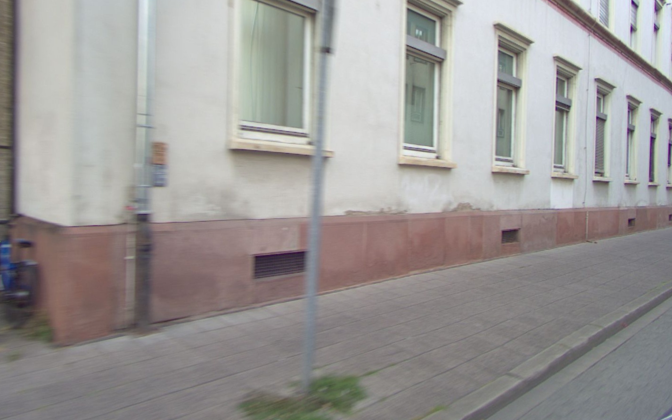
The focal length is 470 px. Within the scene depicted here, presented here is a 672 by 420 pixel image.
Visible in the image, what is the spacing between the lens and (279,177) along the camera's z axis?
17.7ft

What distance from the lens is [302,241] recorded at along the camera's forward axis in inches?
221

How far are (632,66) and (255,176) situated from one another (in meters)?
15.3

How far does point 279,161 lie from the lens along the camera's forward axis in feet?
17.7

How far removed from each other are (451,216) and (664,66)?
15873 mm

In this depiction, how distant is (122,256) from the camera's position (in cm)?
402

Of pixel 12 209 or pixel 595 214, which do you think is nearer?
pixel 12 209

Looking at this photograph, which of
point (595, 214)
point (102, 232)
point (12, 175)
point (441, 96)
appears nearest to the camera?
point (102, 232)

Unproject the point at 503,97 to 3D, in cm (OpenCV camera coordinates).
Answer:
(363, -237, 1053)

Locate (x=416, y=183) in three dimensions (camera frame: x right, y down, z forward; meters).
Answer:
(1.23, -0.40, 7.38)

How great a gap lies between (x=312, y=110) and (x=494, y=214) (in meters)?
4.75

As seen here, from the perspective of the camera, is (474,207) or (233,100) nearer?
(233,100)

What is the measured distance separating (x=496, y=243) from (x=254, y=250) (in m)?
5.72

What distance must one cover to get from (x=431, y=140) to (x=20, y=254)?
630cm

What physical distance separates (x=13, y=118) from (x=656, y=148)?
2114 centimetres

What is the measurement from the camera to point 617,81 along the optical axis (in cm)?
1426

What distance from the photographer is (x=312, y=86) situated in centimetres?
593

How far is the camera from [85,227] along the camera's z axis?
3.80 m

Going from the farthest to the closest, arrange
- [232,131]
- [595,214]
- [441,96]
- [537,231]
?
[595,214]
[537,231]
[441,96]
[232,131]

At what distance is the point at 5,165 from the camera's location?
4.97m

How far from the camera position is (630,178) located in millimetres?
15796

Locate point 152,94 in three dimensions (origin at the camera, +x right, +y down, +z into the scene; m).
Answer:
(-1.70, -1.03, 4.16)

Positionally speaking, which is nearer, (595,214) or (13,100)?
(13,100)
